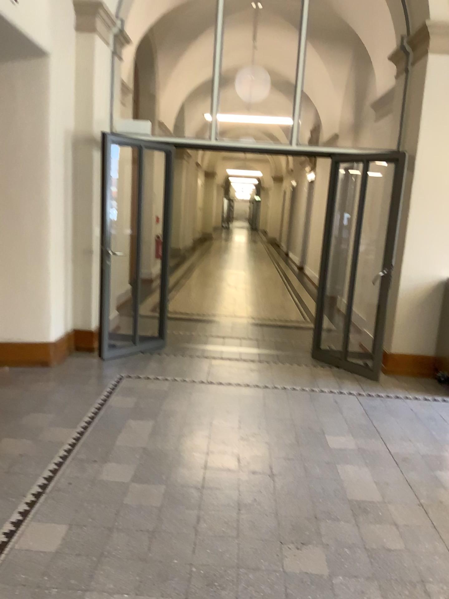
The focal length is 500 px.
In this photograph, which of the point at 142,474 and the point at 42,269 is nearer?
the point at 142,474

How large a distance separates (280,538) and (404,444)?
142cm

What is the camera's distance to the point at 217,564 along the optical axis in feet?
7.16

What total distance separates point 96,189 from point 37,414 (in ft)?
7.46

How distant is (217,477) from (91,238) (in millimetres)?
2909

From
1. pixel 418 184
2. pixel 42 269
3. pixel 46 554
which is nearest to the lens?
pixel 46 554

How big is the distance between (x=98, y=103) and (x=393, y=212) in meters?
3.04

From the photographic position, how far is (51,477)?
2.76 meters

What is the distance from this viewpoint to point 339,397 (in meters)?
4.22

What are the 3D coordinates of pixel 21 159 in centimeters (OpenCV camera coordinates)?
(-172, -114, 425)

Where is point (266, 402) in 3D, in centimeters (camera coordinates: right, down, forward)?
(35, 88, 402)

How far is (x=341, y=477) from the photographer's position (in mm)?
2957

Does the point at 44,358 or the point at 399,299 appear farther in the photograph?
the point at 399,299

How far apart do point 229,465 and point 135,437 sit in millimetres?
673

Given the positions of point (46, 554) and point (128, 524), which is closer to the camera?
point (46, 554)

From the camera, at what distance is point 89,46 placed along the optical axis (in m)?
4.72

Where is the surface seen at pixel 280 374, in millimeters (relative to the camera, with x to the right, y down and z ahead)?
(538, 768, 4719)

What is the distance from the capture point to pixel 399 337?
16.4 feet

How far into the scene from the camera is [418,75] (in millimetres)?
4543

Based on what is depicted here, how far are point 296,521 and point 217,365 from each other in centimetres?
243

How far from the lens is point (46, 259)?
4395 mm

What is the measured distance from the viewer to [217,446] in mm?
3230

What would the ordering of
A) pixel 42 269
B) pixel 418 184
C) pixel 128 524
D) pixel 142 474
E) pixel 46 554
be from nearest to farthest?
pixel 46 554 < pixel 128 524 < pixel 142 474 < pixel 42 269 < pixel 418 184
